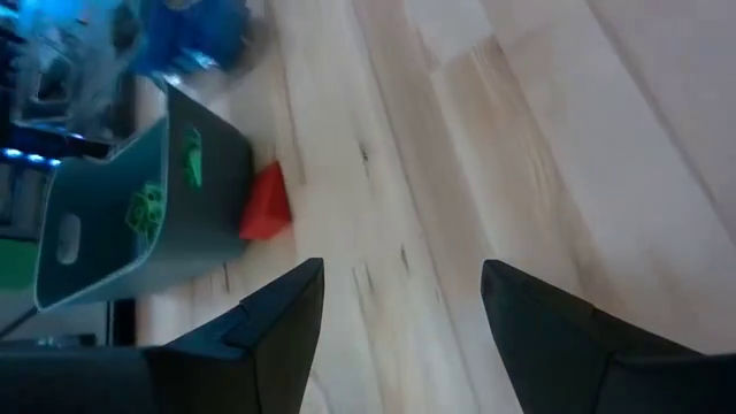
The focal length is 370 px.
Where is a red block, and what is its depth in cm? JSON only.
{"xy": [267, 214], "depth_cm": 26.5}
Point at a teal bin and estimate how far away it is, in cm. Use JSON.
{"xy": [110, 258], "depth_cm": 37.3}
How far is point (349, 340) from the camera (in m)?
0.228
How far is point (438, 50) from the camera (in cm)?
23.5
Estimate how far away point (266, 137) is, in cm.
31.5
